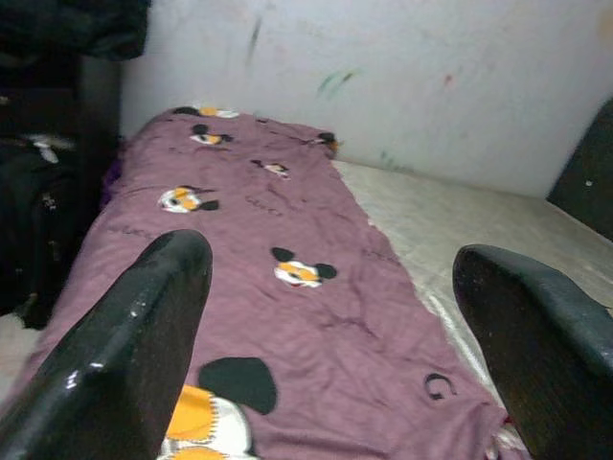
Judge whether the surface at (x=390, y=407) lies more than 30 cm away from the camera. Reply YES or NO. YES
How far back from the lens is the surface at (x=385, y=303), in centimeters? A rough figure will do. 73 cm
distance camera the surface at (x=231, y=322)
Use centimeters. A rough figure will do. 60 cm
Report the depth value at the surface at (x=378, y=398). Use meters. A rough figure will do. 0.54 m
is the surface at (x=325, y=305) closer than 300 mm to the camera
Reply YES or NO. NO
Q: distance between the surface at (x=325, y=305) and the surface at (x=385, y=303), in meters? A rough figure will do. 0.12 m
